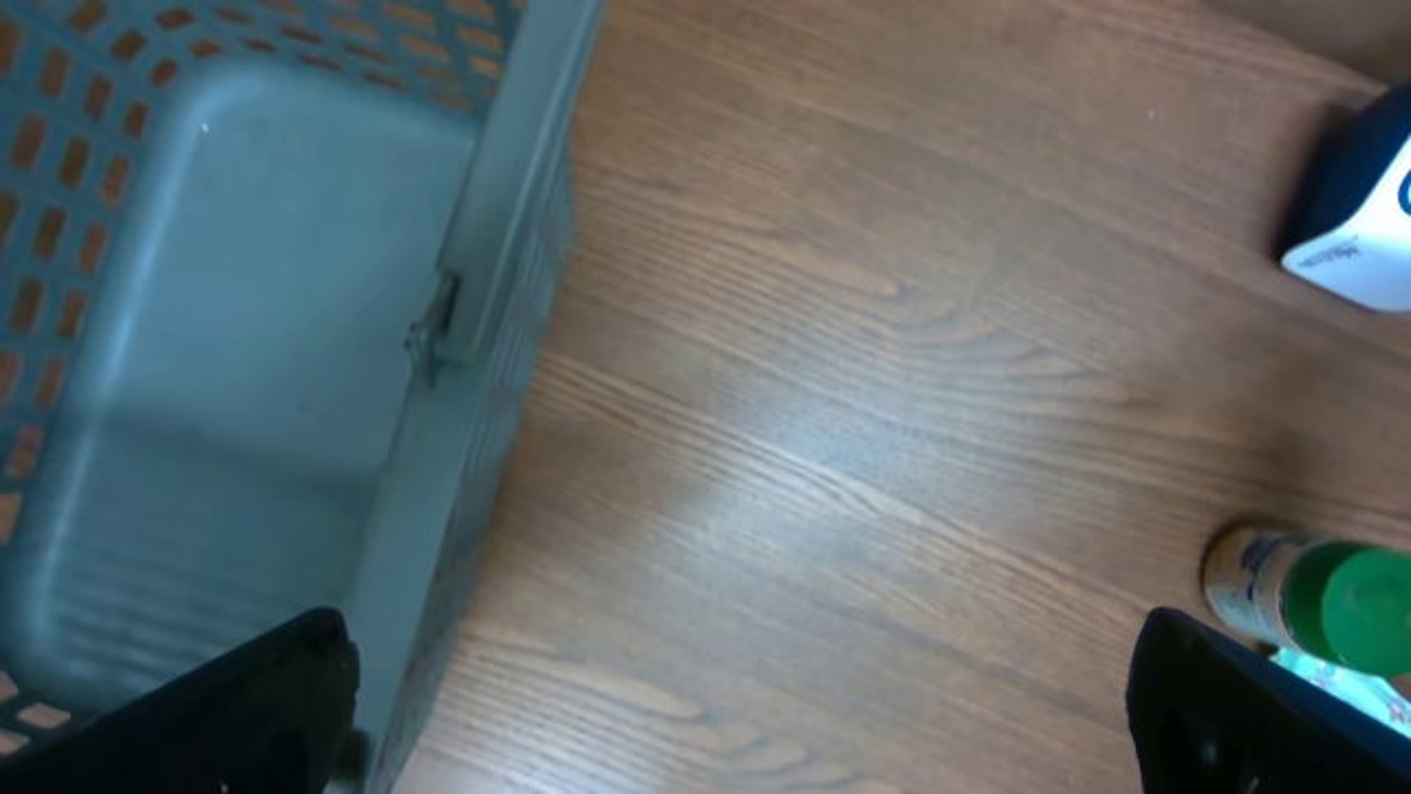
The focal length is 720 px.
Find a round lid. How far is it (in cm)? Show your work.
Location: (1363, 620)
Edge pixels: (1365, 550), (1365, 671)
Size in pixels = 671 - 550 = 121 px
Physical size ≈ 6.1 cm
Depth = focal length * physical size / size in pixels = 720 * 6.1 / 121 = 36.3 cm
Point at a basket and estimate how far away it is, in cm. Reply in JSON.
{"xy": [287, 190], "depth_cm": 40.6}
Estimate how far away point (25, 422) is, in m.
0.360
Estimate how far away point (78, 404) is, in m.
0.385
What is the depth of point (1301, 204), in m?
0.461
